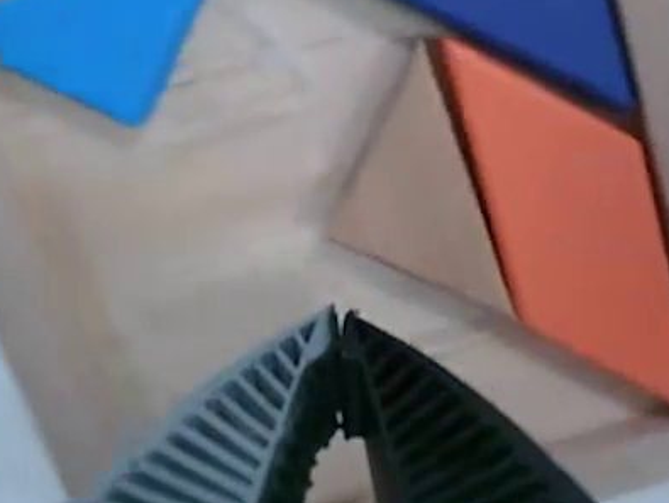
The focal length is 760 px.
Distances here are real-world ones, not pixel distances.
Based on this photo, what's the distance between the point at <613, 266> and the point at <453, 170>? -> 29 mm.
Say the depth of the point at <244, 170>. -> 124 mm.
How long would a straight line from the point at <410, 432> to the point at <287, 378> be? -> 20 mm.
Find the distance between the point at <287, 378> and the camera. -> 109 mm.
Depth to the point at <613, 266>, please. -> 116 mm.
